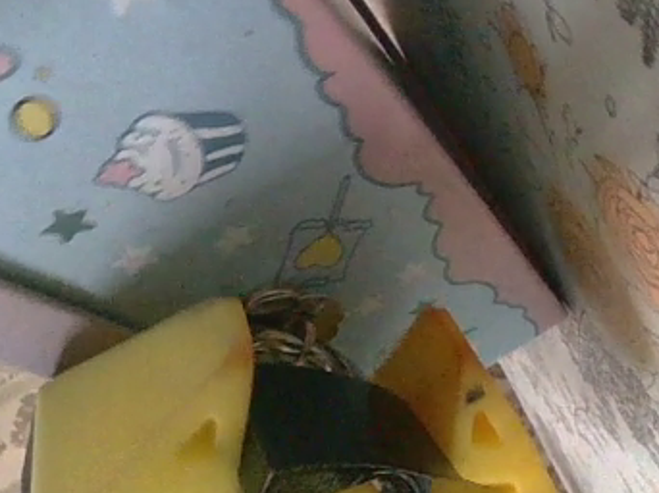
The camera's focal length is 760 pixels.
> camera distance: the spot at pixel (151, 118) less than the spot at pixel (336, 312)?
Yes
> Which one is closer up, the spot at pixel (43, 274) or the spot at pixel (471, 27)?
The spot at pixel (43, 274)
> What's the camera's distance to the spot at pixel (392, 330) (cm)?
15.7 centimetres
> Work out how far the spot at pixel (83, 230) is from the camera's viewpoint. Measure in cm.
10.9 centimetres
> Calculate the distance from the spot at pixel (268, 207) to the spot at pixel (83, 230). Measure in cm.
2.7 centimetres
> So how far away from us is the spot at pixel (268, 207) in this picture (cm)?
11.8 centimetres
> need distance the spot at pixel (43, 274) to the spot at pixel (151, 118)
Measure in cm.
3.0 centimetres
